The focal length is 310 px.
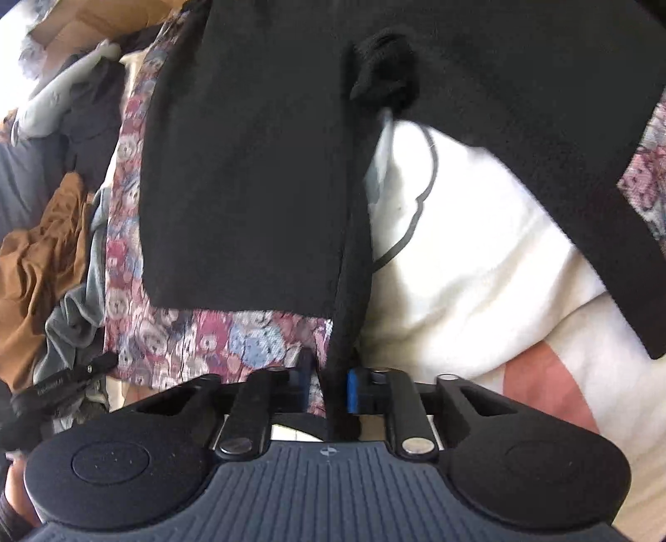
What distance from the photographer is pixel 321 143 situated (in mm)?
159

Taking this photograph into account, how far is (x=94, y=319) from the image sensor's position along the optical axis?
0.305m

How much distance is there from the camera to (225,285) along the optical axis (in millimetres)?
201

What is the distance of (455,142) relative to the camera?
0.421 feet

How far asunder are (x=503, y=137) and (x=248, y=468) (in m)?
0.147

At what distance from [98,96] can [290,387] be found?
542mm

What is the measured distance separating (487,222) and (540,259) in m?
0.029

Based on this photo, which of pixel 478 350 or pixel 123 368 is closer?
pixel 478 350

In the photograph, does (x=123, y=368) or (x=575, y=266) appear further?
(x=123, y=368)

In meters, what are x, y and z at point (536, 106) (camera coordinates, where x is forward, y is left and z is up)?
(0.097, -0.091, 0.077)

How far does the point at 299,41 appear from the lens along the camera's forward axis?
0.171 meters

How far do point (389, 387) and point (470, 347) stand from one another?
0.062 metres

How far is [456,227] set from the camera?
0.429ft

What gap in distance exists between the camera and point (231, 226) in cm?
19.5

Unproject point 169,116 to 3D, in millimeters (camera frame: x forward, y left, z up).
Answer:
(248, 160, 165)

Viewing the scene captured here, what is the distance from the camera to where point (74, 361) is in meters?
0.309
